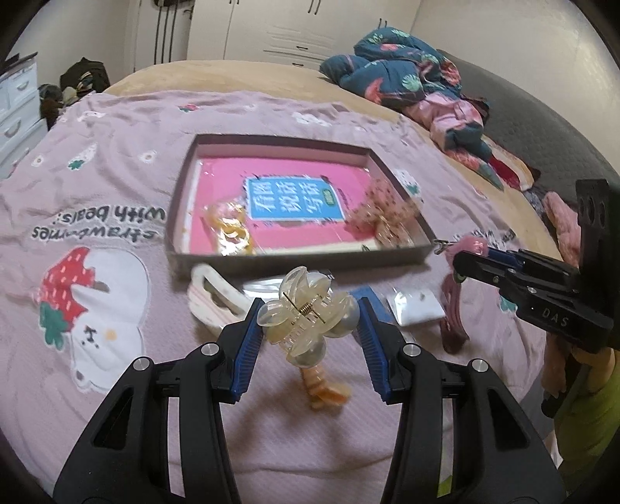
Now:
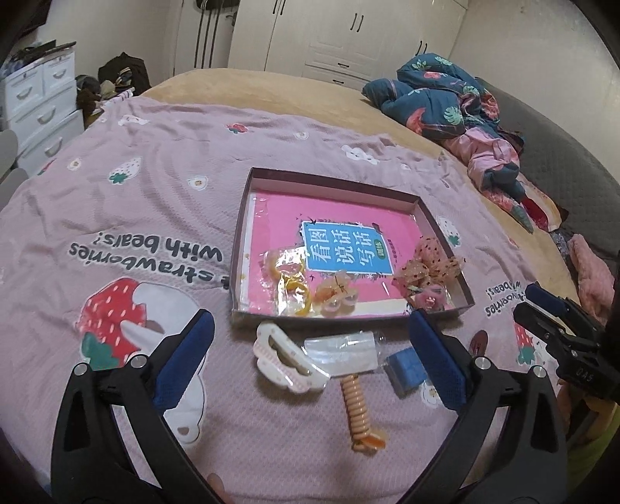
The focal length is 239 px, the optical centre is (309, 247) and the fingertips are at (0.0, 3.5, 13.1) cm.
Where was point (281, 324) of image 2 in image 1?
[216, 266]
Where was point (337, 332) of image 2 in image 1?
[280, 273]
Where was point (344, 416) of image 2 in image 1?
[294, 367]
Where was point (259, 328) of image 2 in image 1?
[193, 271]
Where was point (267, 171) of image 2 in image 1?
[211, 136]
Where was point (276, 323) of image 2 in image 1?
[210, 264]
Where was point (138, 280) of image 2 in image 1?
[89, 246]
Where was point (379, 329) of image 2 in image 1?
[328, 269]
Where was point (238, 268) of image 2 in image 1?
[178, 222]
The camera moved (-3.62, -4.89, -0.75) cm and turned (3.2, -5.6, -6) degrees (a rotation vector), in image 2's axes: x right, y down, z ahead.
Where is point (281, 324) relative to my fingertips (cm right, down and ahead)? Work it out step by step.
In image 1: (216, 266)
Lens distortion: small
Corrected for the turn = (216, 266) rotated by (-3.2, 5.6, 6) degrees = (239, 270)
Parallax in y = 270 - 324 = -54 px
Pixels from centre = 270 - 247 = 23 px
Depth = (focal length × move down - pixels from centre × move ahead) / parallax = (239 × (-4.89) - 23 × (-0.75)) / (-54) = (-1168.71 - (-17.25)) / (-54) = -1151.46 / (-54) = 21.3 cm
Right of the camera ≈ -2.7 cm
Down from the camera ≈ 7.2 cm
Offset = (right, down, depth) - fingertips = (-2.7, 7.2, 21.3) - (0.0, 3.5, 13.1) = (-2.7, 3.7, 8.2) cm
Between the fingers? no
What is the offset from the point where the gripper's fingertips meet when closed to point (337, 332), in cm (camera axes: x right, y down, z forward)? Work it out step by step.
In image 1: (280, 273)
Lens distortion: too large to triangulate
Estimated depth ≈ 22.0 cm
Right of the camera ≈ 2.7 cm
Down from the camera ≈ 8.3 cm
Offset = (right, down, depth) - fingertips = (2.7, 8.3, 22.0) - (0.0, 3.5, 13.1) = (2.7, 4.8, 8.9) cm
Between the fingers? no
